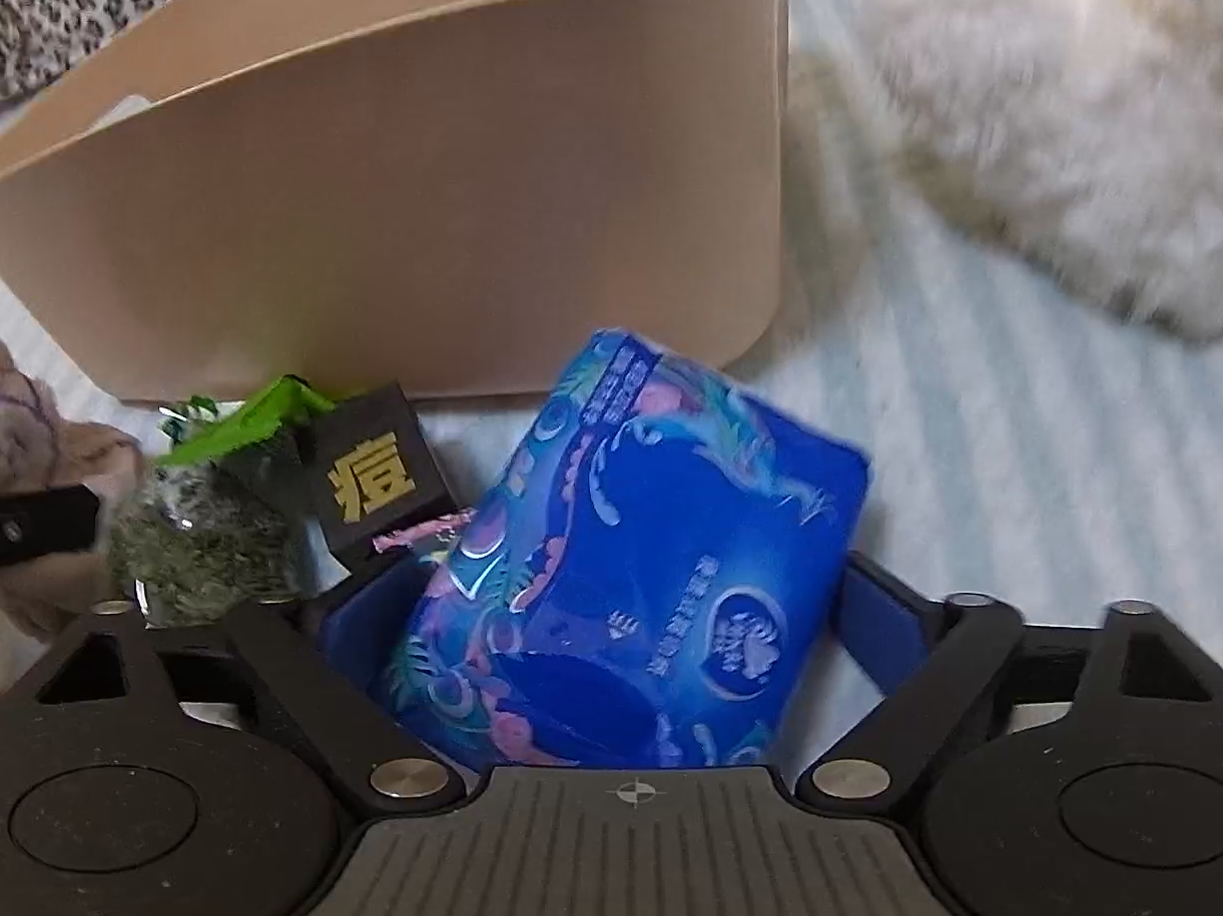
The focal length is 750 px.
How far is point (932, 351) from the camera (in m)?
0.199
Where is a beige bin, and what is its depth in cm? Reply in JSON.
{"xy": [464, 130], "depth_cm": 13.6}
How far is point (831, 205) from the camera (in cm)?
24.3
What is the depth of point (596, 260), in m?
0.164
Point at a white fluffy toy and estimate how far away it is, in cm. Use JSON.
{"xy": [1120, 58], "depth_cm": 15.5}
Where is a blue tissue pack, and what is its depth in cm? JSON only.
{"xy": [630, 605], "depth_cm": 12.4}
